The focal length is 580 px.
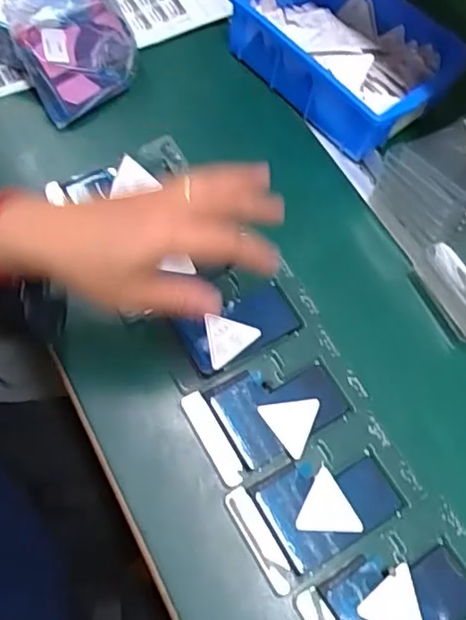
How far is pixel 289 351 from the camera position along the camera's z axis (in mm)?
444

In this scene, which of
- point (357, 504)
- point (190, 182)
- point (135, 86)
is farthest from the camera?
point (135, 86)

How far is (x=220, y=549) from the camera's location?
0.39 meters

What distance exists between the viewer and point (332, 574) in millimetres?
386

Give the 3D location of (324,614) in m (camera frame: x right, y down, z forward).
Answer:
(0.059, 0.198, 0.378)

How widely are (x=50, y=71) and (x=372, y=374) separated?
1.243 ft

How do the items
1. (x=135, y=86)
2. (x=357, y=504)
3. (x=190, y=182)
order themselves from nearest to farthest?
(x=190, y=182), (x=357, y=504), (x=135, y=86)

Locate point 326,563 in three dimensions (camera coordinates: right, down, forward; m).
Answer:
(0.062, 0.170, 0.389)

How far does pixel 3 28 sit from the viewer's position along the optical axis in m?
0.51

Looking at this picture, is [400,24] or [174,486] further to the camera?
[400,24]

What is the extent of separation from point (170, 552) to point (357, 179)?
13.46 inches

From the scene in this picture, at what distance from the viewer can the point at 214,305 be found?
0.37 metres

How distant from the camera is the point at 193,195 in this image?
36.0 cm

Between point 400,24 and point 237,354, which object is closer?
point 237,354

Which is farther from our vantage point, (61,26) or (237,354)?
(61,26)

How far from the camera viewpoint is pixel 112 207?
0.34m

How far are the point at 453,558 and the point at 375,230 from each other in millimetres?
261

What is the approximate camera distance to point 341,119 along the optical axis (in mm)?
501

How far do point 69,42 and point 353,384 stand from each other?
380mm

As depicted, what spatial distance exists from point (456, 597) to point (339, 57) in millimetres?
435

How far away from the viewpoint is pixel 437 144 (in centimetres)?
47.0

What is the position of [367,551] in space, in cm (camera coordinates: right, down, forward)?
(9.1, 16.3, 39.3)

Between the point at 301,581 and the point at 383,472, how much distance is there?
94 millimetres
